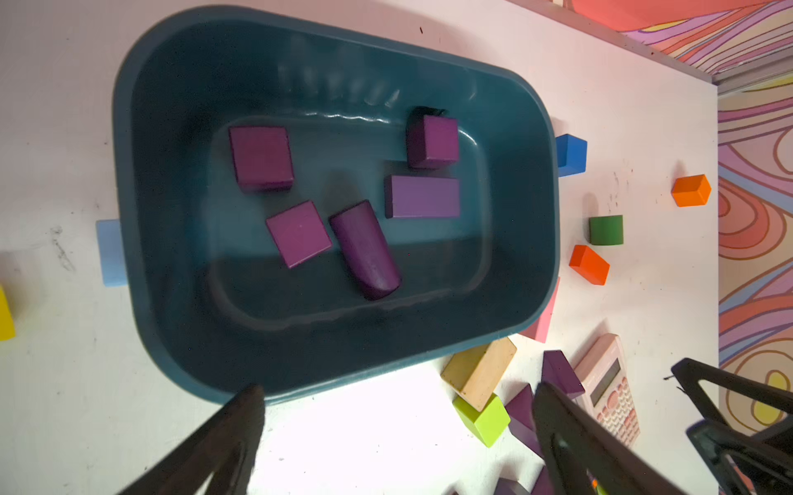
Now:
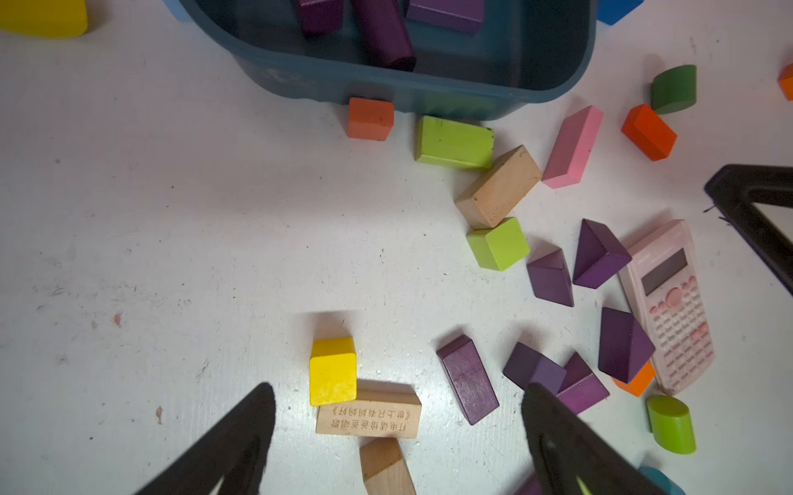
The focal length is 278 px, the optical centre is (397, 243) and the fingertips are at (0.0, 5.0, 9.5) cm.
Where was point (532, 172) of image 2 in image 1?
[509, 350]
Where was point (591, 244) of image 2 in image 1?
[553, 378]
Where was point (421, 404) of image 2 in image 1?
out of view
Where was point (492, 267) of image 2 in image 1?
[480, 440]
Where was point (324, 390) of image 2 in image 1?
out of view
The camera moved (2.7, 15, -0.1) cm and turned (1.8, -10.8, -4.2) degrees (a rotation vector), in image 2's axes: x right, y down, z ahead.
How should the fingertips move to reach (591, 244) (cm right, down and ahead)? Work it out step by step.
Match in image 1: (553, 378)
Lens distortion: small
Without the rotation = (553, 378) rotated by (-1.8, 10.8, 4.2) degrees = (622, 424)
Parallax in y = 424 - 244 = 180 px
Pixels from centre = 424 - 243 = 181 px
Depth = (focal length * move down - pixels from centre * move ahead) / parallax = (278 * 15 - 181 * (-0.1)) / 180 = (4170 - (-18.1)) / 180 = 4188.1 / 180 = 23.3 cm
Right of the camera = (x - centre x) * depth / focal length = (591 - 397) * 23.3 / 278 = 16.3 cm
Down from the camera = (y - centre y) * depth / focal length = (244 - 243) * 23.3 / 278 = 0.1 cm
From the fingertips = (right, down, depth) - fingertips = (16.3, 0.1, 23.3) - (0.0, 5.0, 9.5) = (16.3, -4.9, 13.8) cm
Between the fingers? no
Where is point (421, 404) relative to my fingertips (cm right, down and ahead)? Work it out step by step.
Match in image 1: out of view, so can't triangulate
Depth ~ 20.7 cm
Right of the camera ~ 1.7 cm
Down from the camera ~ 11.3 cm
From the fingertips = (right, down, depth) - fingertips = (1.7, 11.3, 20.7) - (0.0, 5.0, 9.5) = (1.7, 6.3, 11.2) cm
Between the fingers? no
